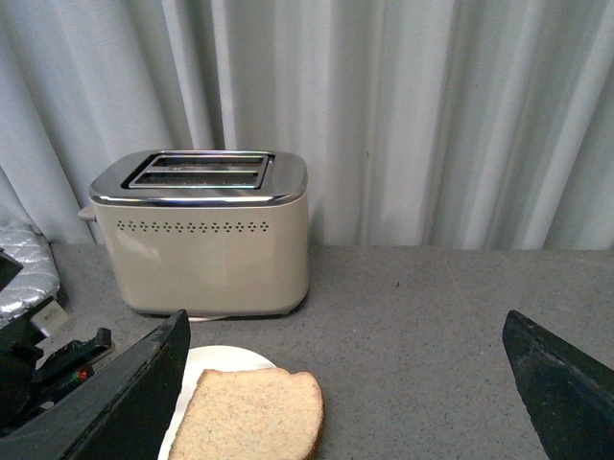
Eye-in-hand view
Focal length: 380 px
What's the range from the camera to the plate at (203,361)? Measure in inches. Round it. Answer in JSON.
=> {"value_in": 17}
What left-right and up-down translation of the end effector aligns it with the bread at (251,414), leaving depth alone? Measure in inches. Round it. Answer in JSON. Count left and up as positive.
=> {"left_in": 2, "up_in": -10}
If I wanted my jaws lined up with the plate at (203,361), how far would I slide sideways? Measure in inches. Round it. Answer in JSON. Count left as positive.
=> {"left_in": 5}
Compute the lateral displacement of the toaster at (206,244) from the center of the fingertips. Measure in inches. Round it. Answer in JSON. Use signs: + is left.
=> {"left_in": 5}
The bread at (251,414) — how far ahead of the fingertips along the approach axis? Measure in inches. Round it. Answer in JSON.
=> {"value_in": 6}
